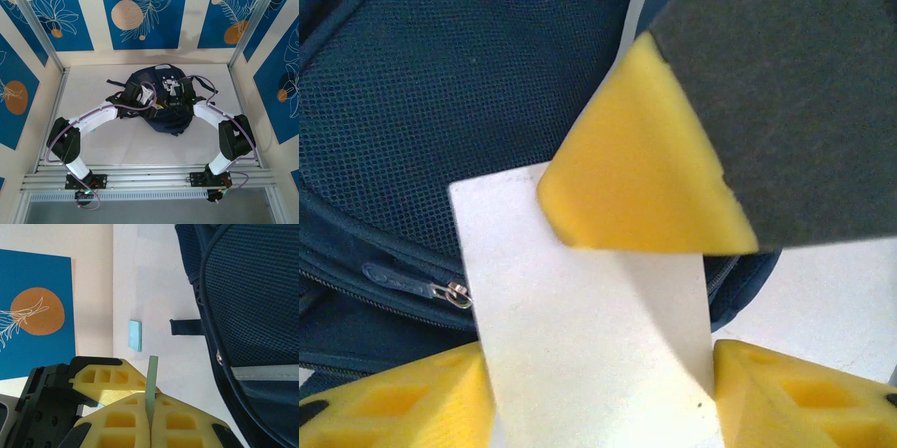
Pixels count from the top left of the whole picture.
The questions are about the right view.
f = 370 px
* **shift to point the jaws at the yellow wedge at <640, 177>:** right: 0.2 inches / up: 2.1 inches
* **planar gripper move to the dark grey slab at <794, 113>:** right: 1.0 inches / up: 2.5 inches
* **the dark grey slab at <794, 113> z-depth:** 1.9 inches
